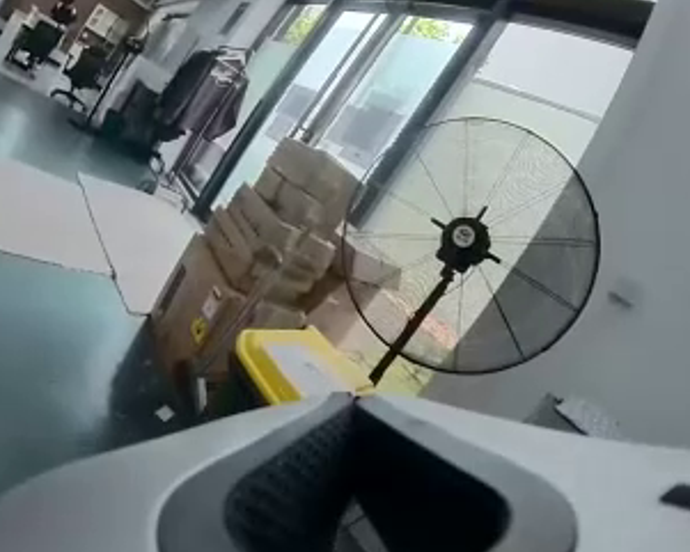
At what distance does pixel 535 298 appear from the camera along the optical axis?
0.953 meters

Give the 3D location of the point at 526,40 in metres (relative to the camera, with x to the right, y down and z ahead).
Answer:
(1.127, -1.434, 1.682)

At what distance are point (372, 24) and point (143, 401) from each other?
2938 millimetres

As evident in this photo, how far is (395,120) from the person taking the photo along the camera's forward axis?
207.4 cm

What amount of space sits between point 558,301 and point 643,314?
367 millimetres

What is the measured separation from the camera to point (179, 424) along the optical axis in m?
1.124

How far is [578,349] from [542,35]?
6.090 ft

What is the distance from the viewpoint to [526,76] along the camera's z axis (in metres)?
1.652

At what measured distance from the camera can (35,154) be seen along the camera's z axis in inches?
75.37

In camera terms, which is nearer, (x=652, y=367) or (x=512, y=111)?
(x=652, y=367)

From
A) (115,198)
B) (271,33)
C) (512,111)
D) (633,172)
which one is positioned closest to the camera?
(633,172)

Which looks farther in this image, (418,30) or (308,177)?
(418,30)

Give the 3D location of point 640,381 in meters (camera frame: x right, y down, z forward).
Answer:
(0.937, 0.365, 0.897)

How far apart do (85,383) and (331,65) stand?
2.762m

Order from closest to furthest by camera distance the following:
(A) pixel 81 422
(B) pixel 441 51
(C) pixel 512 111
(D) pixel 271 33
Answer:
1. (A) pixel 81 422
2. (C) pixel 512 111
3. (B) pixel 441 51
4. (D) pixel 271 33

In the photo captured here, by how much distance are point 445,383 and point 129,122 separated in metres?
4.138

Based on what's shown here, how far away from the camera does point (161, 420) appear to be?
109.0 cm

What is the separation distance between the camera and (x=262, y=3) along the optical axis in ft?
10.316

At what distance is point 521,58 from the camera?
1.683m

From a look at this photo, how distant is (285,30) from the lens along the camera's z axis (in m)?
3.200

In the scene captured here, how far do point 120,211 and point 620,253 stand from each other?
275.4 centimetres

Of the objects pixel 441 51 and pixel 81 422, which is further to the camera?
pixel 441 51

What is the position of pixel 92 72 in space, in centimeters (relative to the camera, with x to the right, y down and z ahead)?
(-389.0, -299.3, 403.1)
